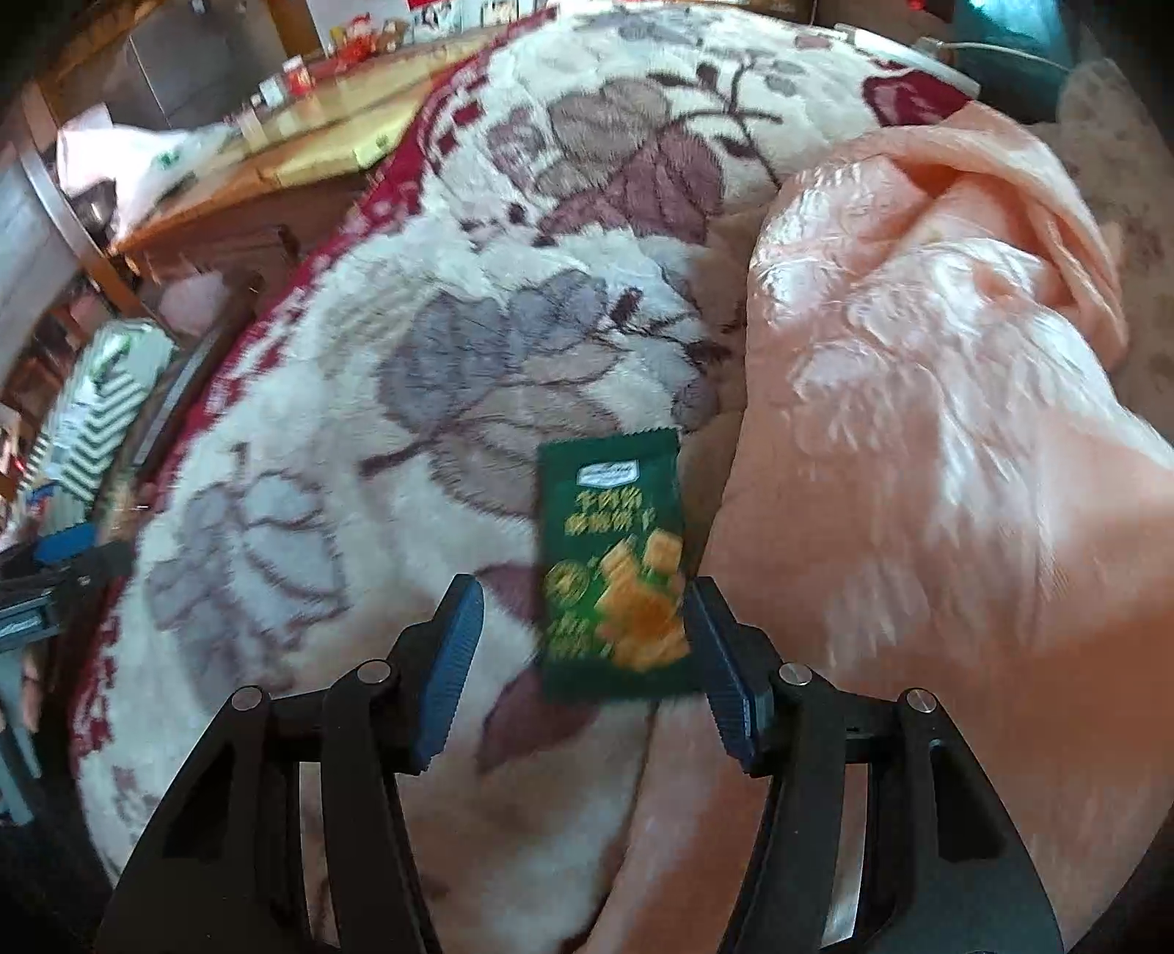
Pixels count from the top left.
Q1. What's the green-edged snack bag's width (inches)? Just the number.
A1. 1.8

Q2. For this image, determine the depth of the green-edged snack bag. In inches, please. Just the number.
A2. 5.6

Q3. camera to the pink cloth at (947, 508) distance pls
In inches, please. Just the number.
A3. 2.8

